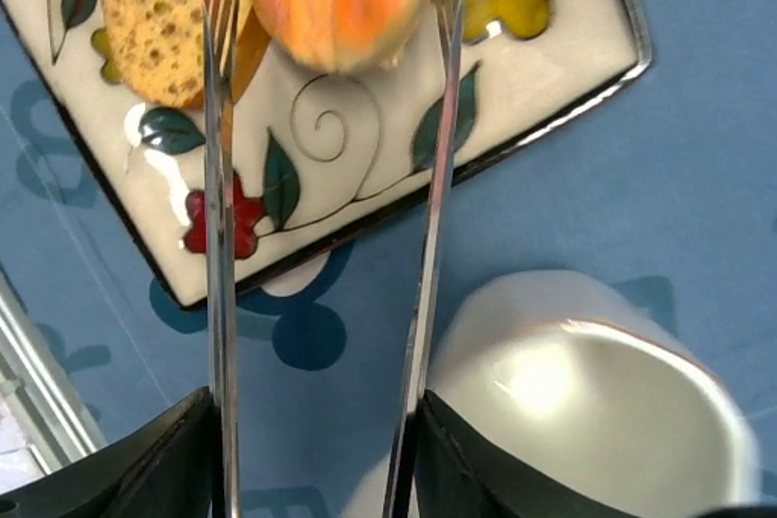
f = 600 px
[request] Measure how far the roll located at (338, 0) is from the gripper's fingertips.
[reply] 118 mm.
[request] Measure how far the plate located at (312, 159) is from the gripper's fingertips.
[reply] 127 mm.
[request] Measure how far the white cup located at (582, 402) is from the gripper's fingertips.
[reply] 143 mm.
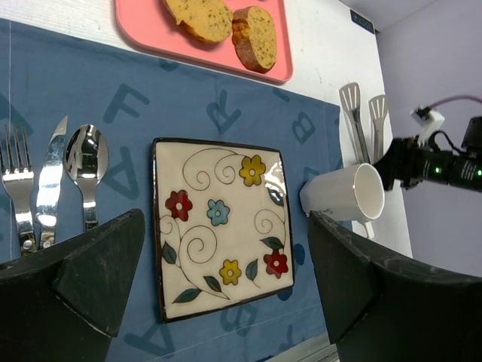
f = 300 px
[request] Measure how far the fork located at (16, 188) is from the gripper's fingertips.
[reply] 233 mm.
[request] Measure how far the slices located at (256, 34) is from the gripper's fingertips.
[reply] 409 mm.
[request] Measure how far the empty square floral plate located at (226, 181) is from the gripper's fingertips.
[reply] 259 mm.
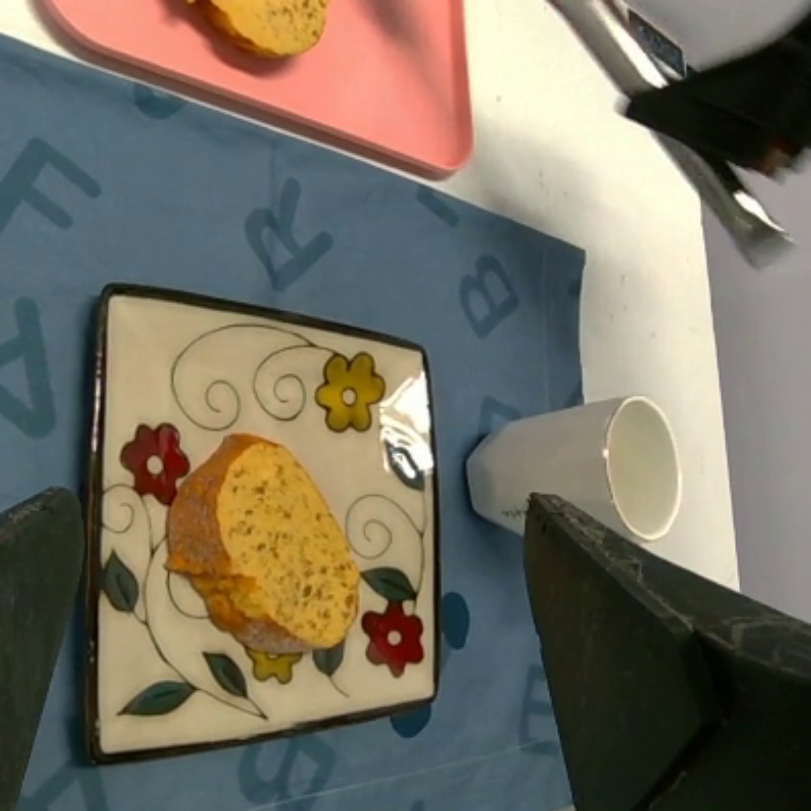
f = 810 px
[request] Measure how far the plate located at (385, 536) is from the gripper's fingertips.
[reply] 316 mm.
